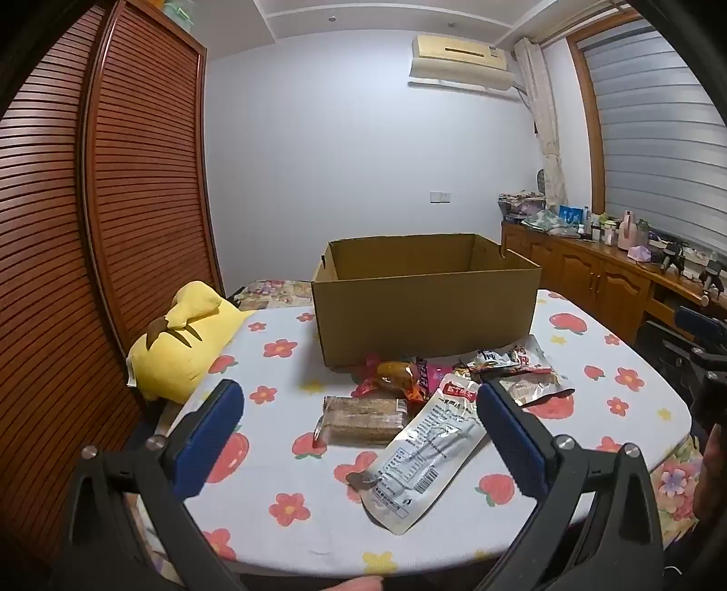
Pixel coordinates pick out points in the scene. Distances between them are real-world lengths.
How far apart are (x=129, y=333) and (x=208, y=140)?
76.37 inches

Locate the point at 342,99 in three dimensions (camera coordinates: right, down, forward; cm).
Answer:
(-14.3, -156.3, 175.2)

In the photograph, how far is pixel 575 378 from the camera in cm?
28.2

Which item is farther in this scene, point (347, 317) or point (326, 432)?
point (347, 317)

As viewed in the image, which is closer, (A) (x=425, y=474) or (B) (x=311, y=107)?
(A) (x=425, y=474)

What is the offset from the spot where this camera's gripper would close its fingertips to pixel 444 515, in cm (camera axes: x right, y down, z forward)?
(6.7, 13.5, 3.6)

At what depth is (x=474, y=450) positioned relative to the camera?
0.733 feet

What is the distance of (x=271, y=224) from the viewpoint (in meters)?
2.111

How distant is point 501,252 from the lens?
0.431 metres

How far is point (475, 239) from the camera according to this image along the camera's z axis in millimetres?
526

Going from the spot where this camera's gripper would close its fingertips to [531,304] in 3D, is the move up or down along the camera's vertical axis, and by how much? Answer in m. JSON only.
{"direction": "up", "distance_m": 0.031}

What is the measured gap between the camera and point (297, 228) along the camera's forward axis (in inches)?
84.23

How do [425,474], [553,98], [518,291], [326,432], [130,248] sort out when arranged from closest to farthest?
1. [425,474]
2. [326,432]
3. [518,291]
4. [130,248]
5. [553,98]

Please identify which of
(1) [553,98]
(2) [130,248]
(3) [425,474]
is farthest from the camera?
(1) [553,98]

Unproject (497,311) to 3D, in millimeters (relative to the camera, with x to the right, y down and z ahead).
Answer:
(184, 14, 343)

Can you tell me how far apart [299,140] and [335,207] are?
2.030ft

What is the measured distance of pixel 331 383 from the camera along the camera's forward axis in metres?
0.341

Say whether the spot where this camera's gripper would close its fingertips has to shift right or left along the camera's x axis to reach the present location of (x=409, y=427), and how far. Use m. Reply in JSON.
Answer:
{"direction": "right", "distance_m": 0.045}

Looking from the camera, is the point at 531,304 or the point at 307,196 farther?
the point at 307,196

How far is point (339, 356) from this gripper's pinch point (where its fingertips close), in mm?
237

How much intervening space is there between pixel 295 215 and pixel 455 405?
82.47 inches

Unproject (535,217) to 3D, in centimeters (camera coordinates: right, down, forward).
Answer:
(130.4, -62.5, 173.0)

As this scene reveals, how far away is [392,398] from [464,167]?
7.319 feet

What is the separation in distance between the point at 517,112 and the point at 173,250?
273.9 centimetres

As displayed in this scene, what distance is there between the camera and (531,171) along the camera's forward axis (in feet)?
6.512

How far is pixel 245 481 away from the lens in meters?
0.204

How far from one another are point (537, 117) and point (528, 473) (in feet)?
8.240
